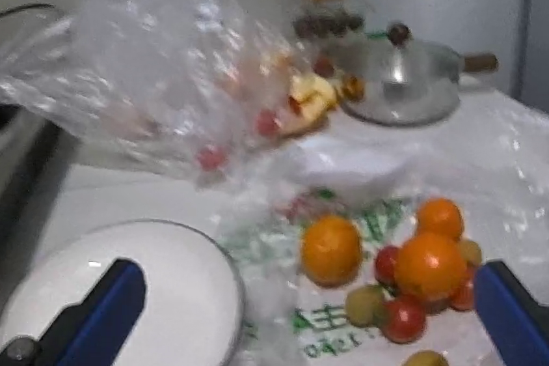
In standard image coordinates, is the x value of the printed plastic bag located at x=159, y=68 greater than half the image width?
no

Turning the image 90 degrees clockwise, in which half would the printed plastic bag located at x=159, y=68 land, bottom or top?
top

